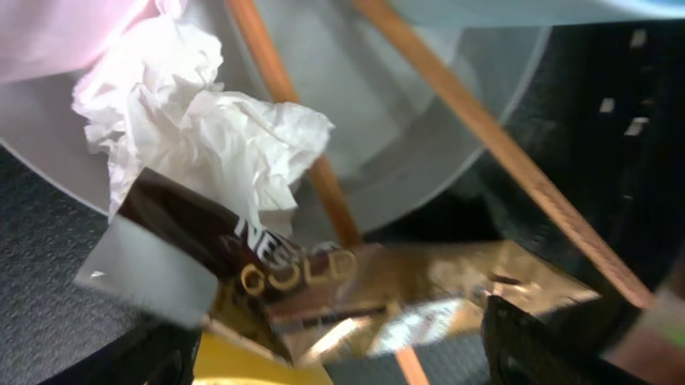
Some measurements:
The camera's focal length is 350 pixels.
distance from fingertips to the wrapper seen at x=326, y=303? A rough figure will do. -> Roughly 1 centimeter.
